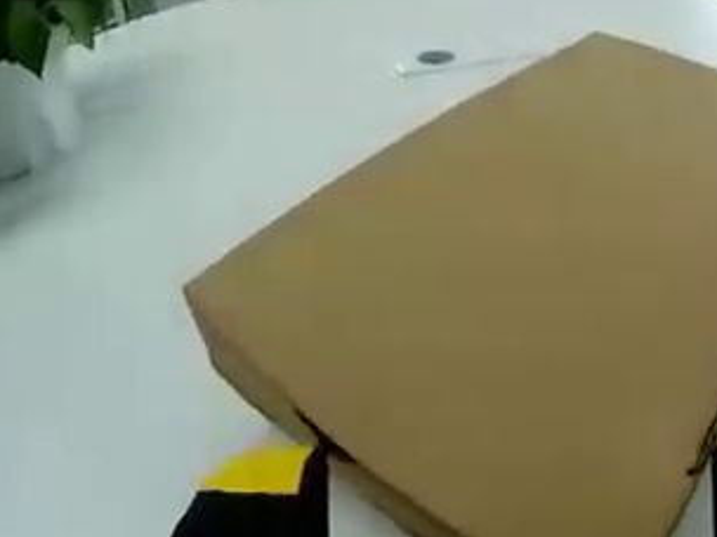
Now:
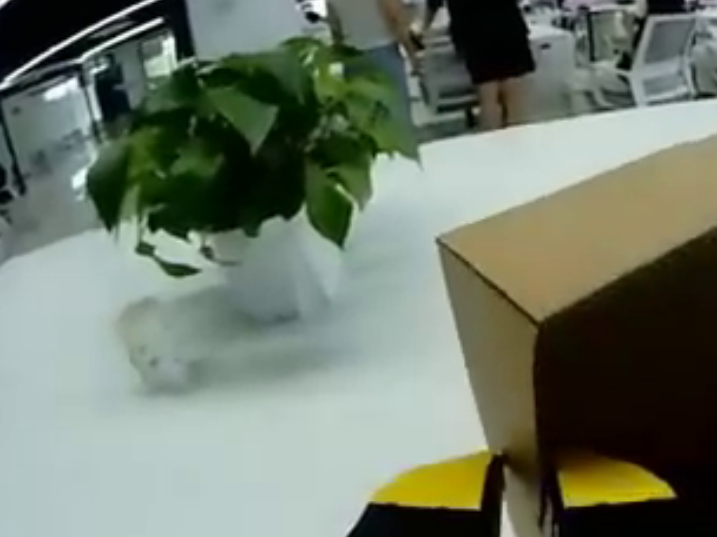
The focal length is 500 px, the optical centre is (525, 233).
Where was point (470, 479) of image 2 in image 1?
on the gripper
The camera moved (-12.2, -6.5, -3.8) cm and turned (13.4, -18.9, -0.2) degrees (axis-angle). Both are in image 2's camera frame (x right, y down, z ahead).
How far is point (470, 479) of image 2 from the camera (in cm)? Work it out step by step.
In image 1: it moves with the camera, so can't triangulate
Depth by eye ≈ 9.5 cm
